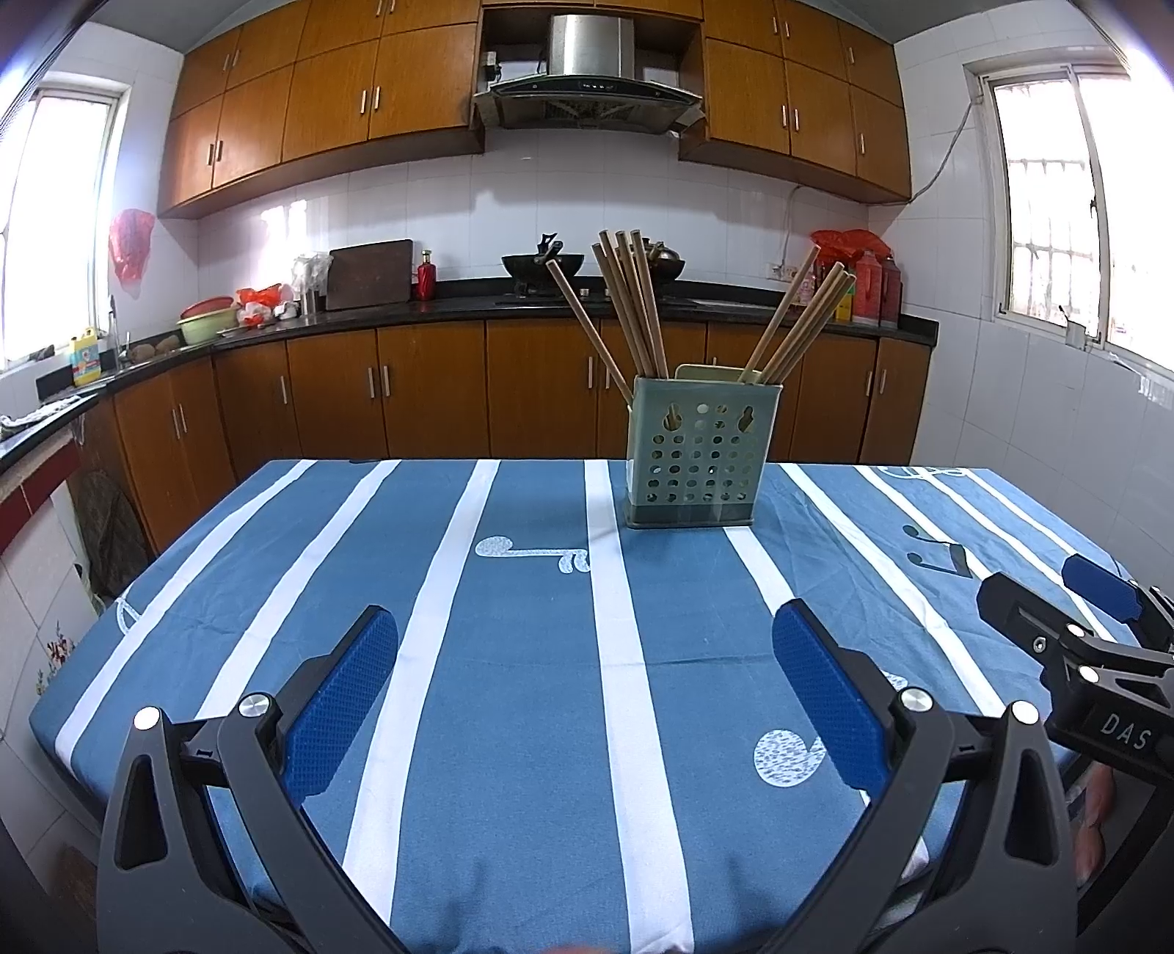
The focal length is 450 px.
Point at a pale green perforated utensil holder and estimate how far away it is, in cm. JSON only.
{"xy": [698, 428], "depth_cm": 38.1}
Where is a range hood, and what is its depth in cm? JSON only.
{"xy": [593, 87], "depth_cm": 118.0}
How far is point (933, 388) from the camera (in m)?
1.589
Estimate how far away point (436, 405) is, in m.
1.479
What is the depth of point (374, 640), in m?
0.097
